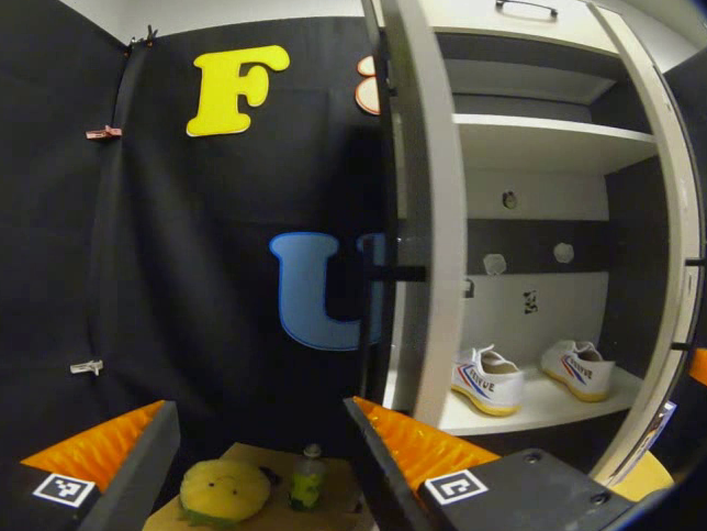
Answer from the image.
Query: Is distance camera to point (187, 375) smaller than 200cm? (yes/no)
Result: yes
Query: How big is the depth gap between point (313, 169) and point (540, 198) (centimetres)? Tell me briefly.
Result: Point (313, 169) sits 20.2cm further back.
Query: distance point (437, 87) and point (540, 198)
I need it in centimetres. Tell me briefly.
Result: Around 61.1cm.
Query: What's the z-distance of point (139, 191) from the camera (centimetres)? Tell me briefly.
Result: 81.8cm from the camera.
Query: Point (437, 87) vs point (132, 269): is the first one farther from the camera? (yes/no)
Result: no
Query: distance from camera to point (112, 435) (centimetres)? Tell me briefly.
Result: It's 9.4cm away.
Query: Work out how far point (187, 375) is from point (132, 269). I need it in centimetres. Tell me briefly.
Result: roughly 37.1cm
